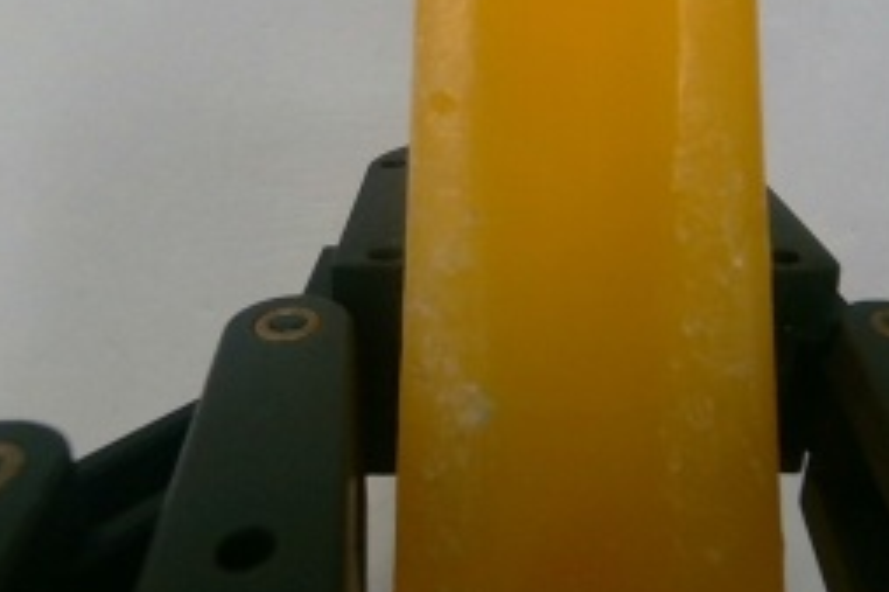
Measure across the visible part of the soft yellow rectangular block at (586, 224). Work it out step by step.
Real size ~ 3.5 cm
Edge pixels: (411, 224), (764, 224)
Size in the image = 764 - 411 = 353 px
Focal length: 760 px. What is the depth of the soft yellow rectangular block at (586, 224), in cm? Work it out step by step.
Distance from the camera = focal length * real size / size in the image = 760 * 3.5 / 353 = 7.5 cm
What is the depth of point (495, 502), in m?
0.069
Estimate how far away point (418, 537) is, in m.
0.070
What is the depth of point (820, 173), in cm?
17.9
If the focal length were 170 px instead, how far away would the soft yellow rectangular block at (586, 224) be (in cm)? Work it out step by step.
Distance from the camera = focal length * real size / size in the image = 170 * 3.5 / 353 = 1.7 cm
